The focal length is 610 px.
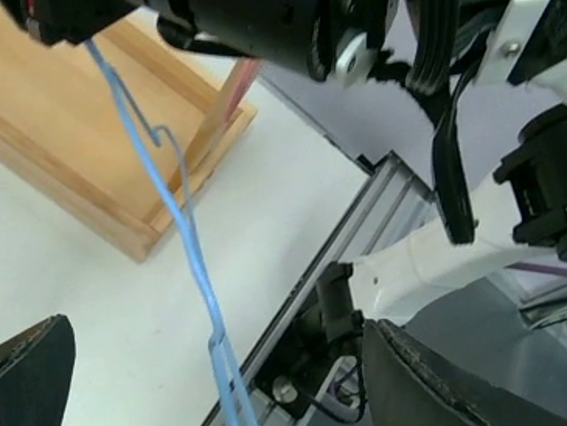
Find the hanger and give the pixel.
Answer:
(215, 349)

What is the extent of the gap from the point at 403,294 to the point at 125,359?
28.2 centimetres

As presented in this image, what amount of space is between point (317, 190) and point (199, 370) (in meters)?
0.299

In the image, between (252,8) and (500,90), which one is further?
(500,90)

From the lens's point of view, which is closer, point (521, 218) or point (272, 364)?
point (521, 218)

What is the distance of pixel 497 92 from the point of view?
749mm

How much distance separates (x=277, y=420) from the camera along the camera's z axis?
25.26 inches

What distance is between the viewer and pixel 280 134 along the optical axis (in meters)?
0.827

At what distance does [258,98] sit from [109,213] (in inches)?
12.18

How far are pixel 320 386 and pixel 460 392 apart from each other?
593 mm

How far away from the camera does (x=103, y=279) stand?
2.048 ft

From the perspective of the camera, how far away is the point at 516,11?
0.182 meters

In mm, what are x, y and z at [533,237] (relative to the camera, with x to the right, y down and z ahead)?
(164, 16, 412)

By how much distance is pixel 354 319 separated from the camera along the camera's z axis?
0.563 m

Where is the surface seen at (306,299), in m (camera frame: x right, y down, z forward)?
(0.027, 0.103, 0.725)

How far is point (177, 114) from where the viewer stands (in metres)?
0.756

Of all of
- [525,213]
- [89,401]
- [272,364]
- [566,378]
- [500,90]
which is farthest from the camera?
[566,378]

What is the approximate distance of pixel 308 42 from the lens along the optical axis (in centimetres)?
18.8
